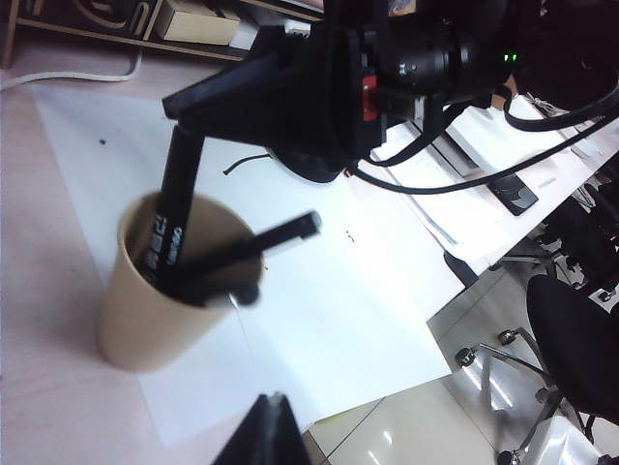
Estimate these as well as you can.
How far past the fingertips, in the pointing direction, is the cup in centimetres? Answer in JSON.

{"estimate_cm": 10.3}

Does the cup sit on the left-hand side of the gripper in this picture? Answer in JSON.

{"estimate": true}

